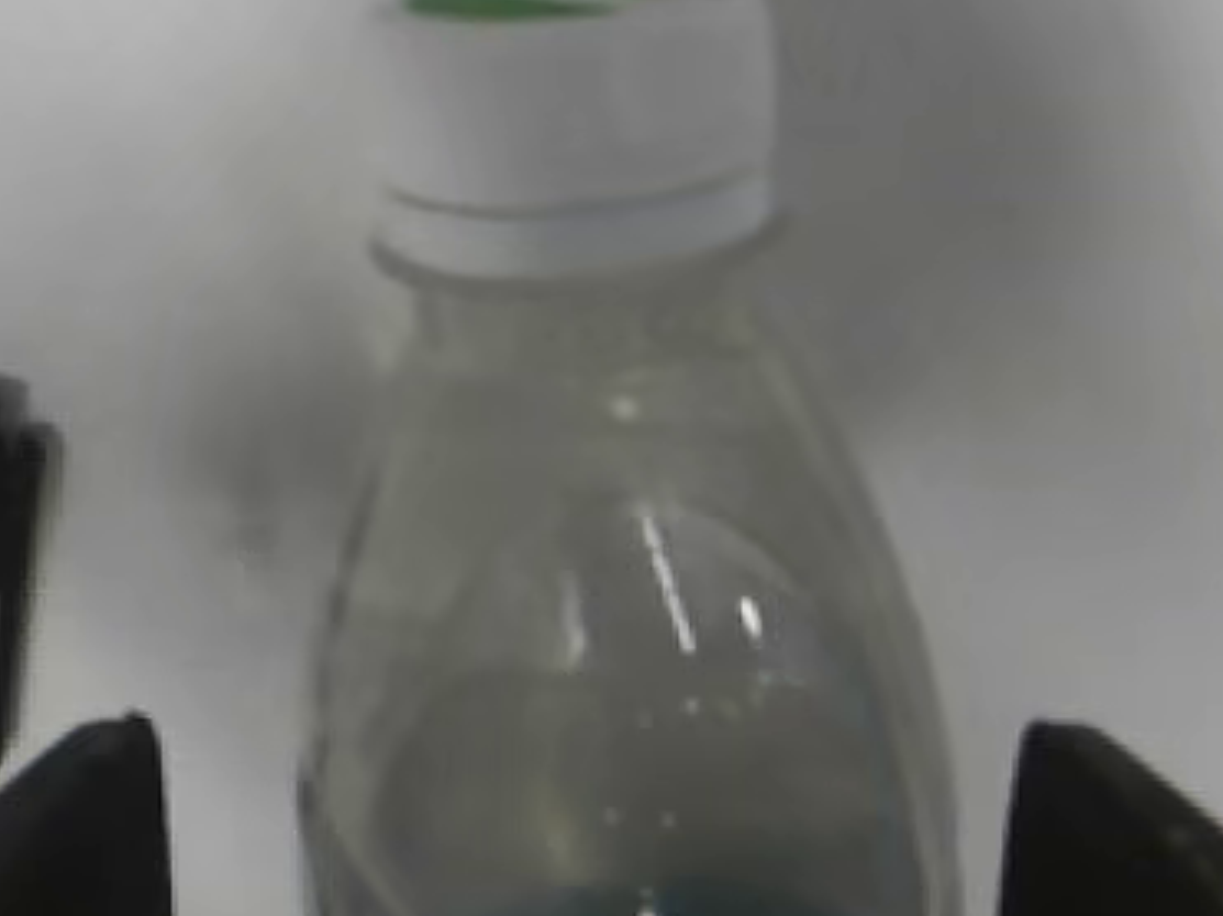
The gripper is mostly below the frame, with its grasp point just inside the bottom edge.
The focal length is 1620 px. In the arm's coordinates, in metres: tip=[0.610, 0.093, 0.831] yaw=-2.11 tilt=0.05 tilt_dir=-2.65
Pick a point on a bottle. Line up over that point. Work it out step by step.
Bottle: pixel (631, 845)
Where the gripper would land: (556, 564)
Gap right in the image ≈ 0.008 m
Gap up in the image ≈ -0.025 m
Image right, in the arm's axes = (cos(yaw), sin(yaw)) = (cos(-2.11), sin(-2.11)) = (-0.513, -0.858)
Image up, in the arm's axes = (-sin(yaw), cos(yaw)) = (0.858, -0.513)
Move = gap right × image right + gap up × image up = 0.008 × (-0.513, -0.858) + (-0.025) × (0.858, -0.513) = (-0.026, 0.006) m
Target = tip + move = (0.610, 0.093) + (-0.026, 0.006) = (0.584, 0.099) m
Length of the move = √((-0.026)² + 0.006²) = 0.027 m
Already lined up (within 0.02 m)? 0.027 ≥ 0.02, so no
